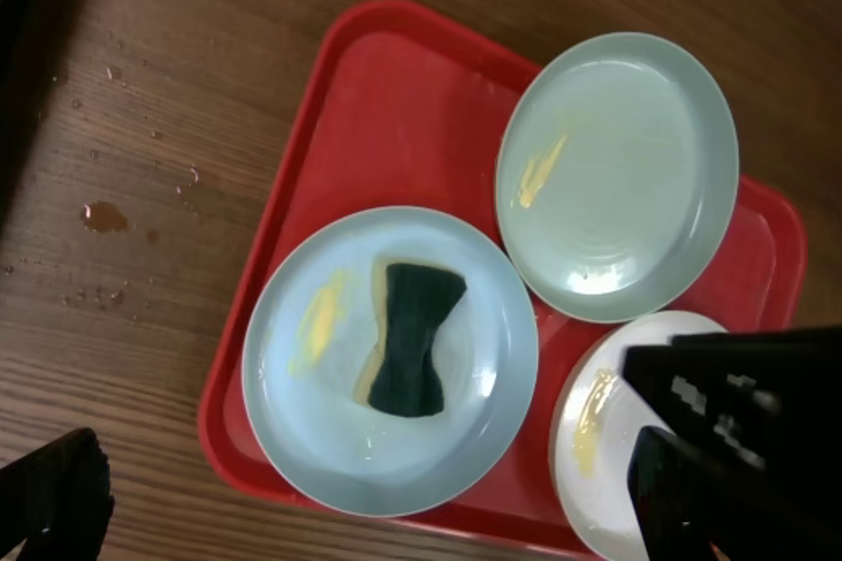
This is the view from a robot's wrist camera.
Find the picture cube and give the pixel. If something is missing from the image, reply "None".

None

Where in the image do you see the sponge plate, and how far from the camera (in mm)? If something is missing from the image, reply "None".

(385, 367), 324 mm

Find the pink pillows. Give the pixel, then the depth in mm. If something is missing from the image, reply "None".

None

